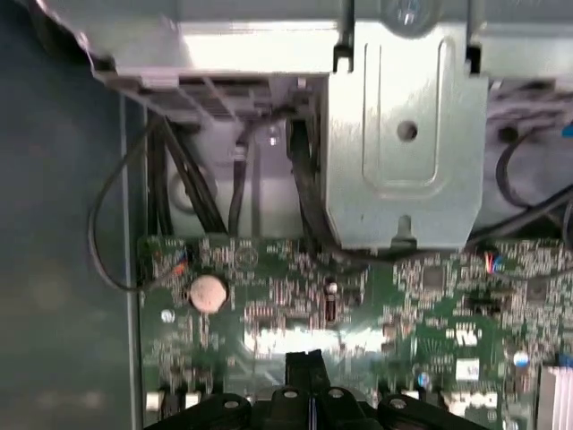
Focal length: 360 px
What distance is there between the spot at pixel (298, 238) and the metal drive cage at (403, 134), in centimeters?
9.7 centimeters

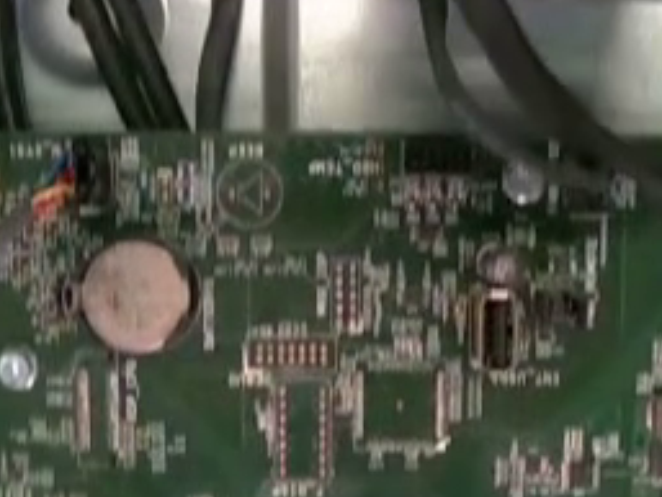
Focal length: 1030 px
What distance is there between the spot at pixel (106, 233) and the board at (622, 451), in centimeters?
10.5 centimeters

